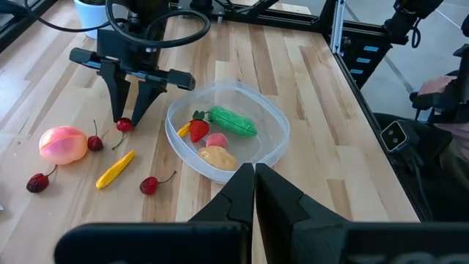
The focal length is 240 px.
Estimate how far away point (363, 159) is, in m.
0.419
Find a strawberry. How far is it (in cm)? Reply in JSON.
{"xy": [199, 127], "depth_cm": 37.9}
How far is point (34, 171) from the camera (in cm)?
31.7
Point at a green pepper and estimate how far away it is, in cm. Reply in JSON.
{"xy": [235, 123], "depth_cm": 39.2}
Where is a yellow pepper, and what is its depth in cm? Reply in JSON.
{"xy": [114, 171], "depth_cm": 32.5}
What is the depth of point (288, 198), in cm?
7.1
